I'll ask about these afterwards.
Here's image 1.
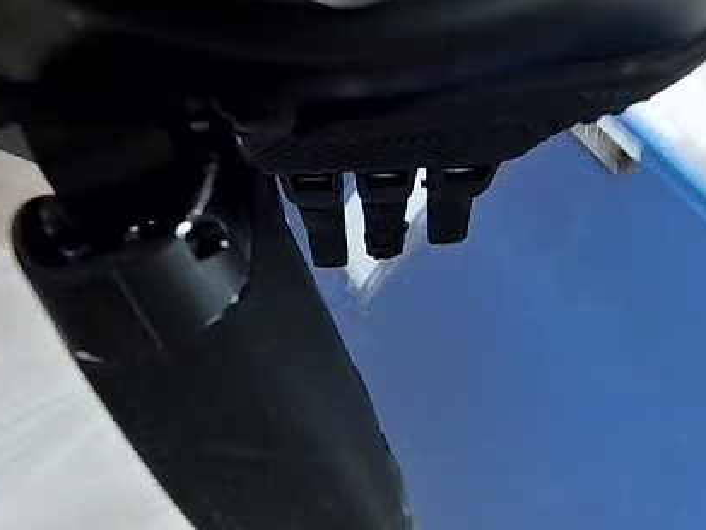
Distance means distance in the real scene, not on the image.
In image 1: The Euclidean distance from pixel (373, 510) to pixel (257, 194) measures 2 inches.
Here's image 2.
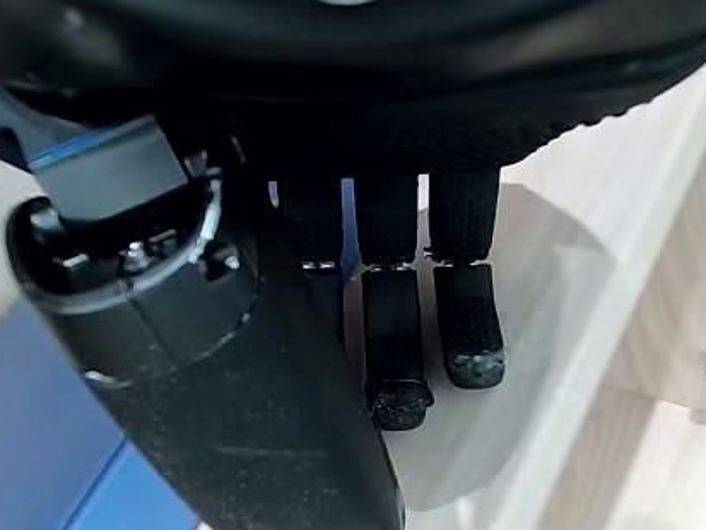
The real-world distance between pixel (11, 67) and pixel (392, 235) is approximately 4 inches.
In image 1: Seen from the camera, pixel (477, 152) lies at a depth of 3 inches.
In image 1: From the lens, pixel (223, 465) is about 3 inches away.
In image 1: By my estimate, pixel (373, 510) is 3 inches from the camera.
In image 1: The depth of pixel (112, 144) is 2 inches.
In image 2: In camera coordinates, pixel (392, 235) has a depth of 5 inches.
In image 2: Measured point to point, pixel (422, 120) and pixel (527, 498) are 3 inches apart.
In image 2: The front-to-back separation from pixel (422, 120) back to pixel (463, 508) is 2 inches.
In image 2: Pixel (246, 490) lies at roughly 3 inches from the camera.
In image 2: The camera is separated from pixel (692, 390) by 15 inches.
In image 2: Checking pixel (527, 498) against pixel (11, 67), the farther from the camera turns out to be pixel (527, 498).
